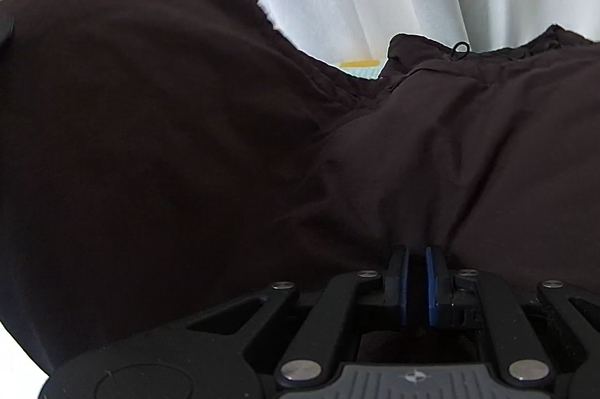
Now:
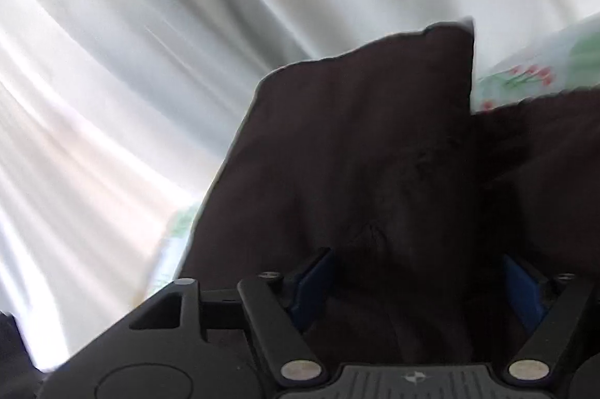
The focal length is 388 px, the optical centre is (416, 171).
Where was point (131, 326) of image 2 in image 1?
on the gripper
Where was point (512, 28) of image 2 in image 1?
out of view
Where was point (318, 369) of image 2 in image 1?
on the gripper
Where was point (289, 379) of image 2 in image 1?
on the gripper
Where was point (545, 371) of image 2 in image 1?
on the gripper
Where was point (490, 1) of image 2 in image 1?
out of view
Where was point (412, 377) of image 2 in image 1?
on the gripper
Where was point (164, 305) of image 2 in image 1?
on the gripper
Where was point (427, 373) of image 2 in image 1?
on the gripper
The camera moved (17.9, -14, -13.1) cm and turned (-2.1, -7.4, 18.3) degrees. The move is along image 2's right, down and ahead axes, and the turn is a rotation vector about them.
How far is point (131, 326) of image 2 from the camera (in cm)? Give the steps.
Same point in image 1: it moves with the camera, so can't triangulate
Depth by eye ≈ 6.0 cm
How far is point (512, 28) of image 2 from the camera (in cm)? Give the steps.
Same point in image 1: out of view, so can't triangulate
Depth by eye ≈ 47.1 cm
